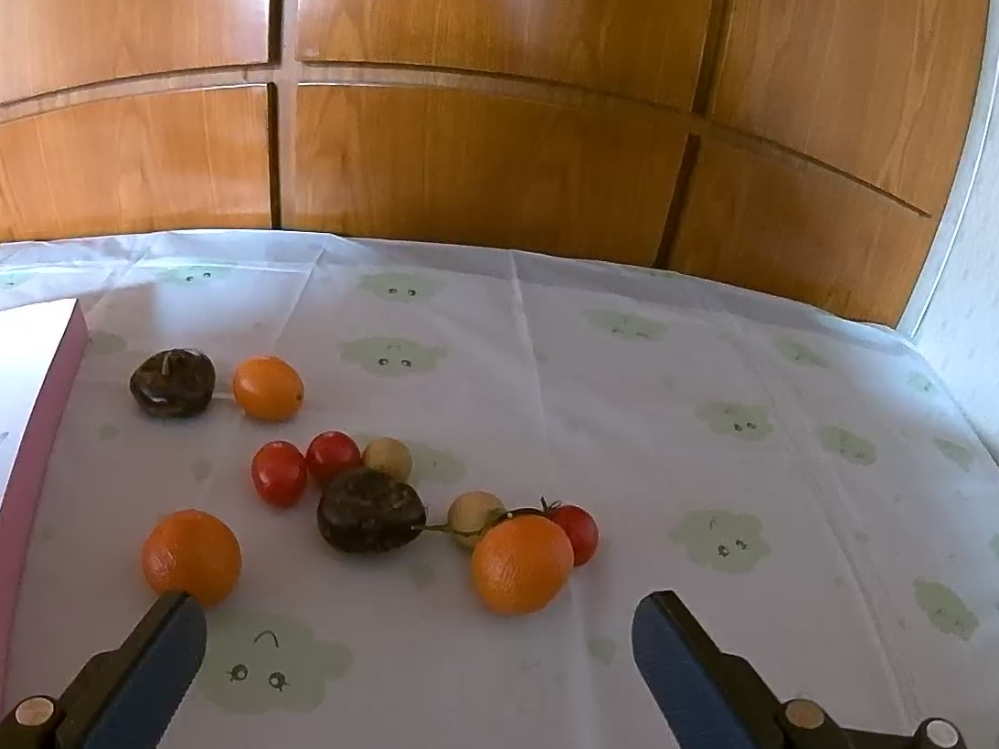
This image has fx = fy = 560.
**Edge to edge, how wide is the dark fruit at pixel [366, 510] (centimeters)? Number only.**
4.5

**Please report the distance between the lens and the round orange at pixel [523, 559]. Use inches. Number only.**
8.0

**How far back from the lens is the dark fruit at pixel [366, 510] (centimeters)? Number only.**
23.0

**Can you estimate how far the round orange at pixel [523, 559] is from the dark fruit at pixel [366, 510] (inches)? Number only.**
2.7

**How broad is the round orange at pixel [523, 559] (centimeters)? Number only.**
4.1

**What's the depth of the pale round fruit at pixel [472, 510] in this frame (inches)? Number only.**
9.4

